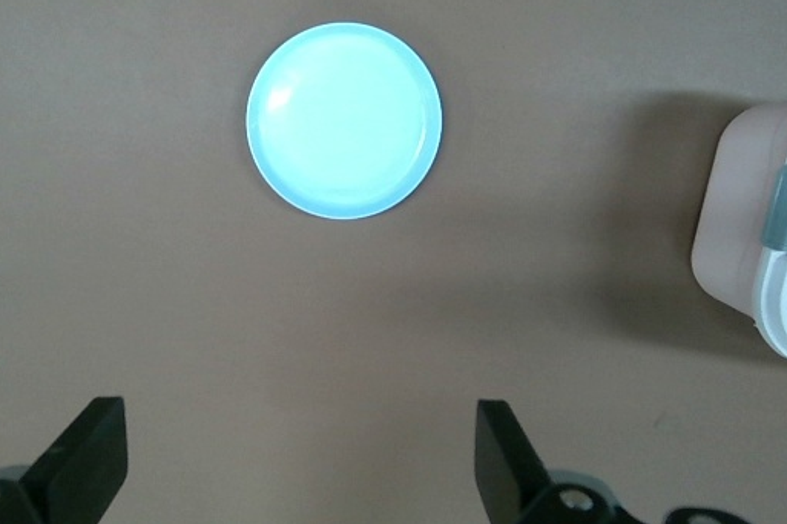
The range from the camera to the box is 0.445 m.
The estimated width of the light-blue plate is 0.187 m.
Going straight from the light-blue plate at (x=344, y=123) to the box at (x=770, y=241) covers 0.364 m.
